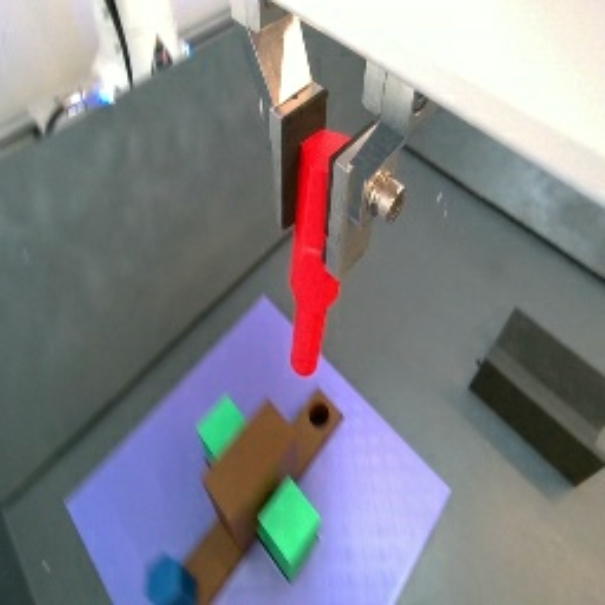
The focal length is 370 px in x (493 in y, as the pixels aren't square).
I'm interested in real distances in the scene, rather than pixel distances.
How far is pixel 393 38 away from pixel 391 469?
0.294 meters

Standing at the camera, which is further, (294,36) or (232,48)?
(232,48)

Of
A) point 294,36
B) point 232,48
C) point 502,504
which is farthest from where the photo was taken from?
point 232,48

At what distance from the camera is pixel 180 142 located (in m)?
0.436

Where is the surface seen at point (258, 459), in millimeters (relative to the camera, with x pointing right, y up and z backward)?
(-24, -76, -243)

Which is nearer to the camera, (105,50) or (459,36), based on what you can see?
(459,36)

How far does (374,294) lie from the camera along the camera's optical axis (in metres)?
0.478

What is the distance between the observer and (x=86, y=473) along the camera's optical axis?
369 mm

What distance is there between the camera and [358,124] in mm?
582

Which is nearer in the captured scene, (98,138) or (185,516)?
(185,516)

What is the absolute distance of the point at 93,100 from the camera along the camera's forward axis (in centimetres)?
60.4

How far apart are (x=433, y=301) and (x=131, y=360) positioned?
14.54 inches

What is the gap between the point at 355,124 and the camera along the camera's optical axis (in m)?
0.580

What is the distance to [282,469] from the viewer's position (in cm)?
26.0

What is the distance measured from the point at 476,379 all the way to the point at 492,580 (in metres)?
0.145

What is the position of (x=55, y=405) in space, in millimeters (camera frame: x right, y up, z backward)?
(-245, -77, -374)

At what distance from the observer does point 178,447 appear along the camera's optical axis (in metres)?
0.327

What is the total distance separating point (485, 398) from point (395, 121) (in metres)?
0.371

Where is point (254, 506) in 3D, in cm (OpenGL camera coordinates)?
(-2.8, -10.2, -24.9)

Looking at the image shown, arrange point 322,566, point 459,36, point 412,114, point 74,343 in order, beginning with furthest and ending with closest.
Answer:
1. point 74,343
2. point 322,566
3. point 412,114
4. point 459,36

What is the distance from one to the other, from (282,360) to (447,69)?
1.031 feet

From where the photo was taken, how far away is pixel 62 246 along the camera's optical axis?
37.4cm

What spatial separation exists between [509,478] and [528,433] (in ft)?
0.136
